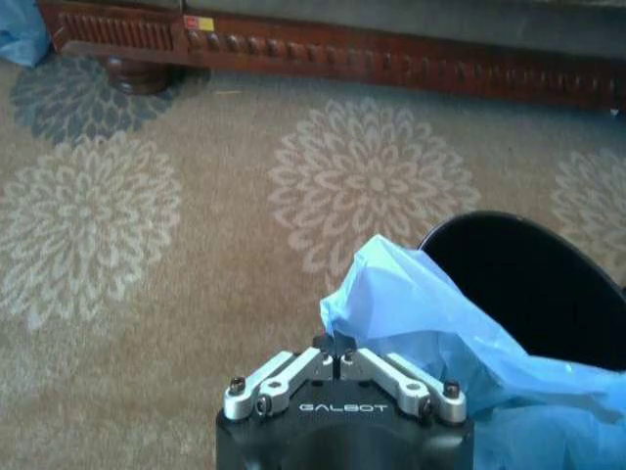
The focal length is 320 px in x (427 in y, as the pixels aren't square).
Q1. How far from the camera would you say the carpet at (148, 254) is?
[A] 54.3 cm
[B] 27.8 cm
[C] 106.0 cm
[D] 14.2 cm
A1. A

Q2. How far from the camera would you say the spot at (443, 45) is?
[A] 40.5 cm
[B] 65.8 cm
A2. B

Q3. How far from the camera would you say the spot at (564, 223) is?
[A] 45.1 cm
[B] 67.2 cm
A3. B

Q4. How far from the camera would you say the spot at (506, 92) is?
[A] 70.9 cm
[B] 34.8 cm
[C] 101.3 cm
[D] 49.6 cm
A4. A

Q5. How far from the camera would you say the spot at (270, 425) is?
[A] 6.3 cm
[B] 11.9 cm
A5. B

